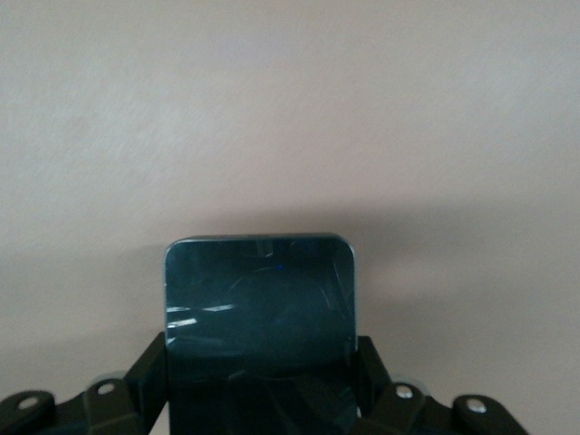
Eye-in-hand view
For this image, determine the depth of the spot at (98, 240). 18.3 cm.
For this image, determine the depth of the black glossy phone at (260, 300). 13.9 cm.
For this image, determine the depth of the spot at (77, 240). 18.2 cm.
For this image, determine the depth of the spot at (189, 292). 13.8 cm.
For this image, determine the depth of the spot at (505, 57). 19.0 cm.
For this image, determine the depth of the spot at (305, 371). 13.8 cm.
